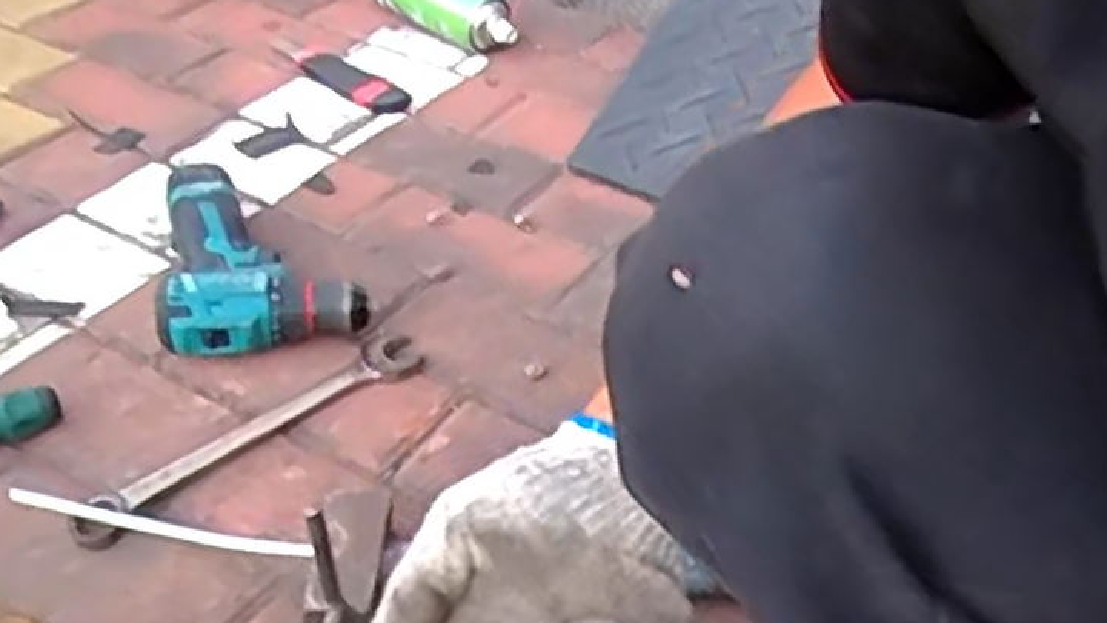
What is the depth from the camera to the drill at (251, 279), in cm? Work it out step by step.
Edge pixels: (155, 295), (368, 295)
Actual size across the view ≈ 15.8 cm
Size in the image = 368 − 155 = 213 px
Focal length ≈ 1160 px
Depth = focal length × actual size ÷ size in the image = 1160 × 15.8 ÷ 213 = 86.0 cm
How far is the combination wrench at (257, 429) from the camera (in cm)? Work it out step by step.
Edge pixels: (74, 535), (412, 343)
Actual size across the view ≈ 25.3 cm
Size in the image = √((412 − 74)² + (535 − 343)²) = 389 px
Depth = focal length × actual size ÷ size in the image = 1160 × 25.3 ÷ 389 = 75.4 cm
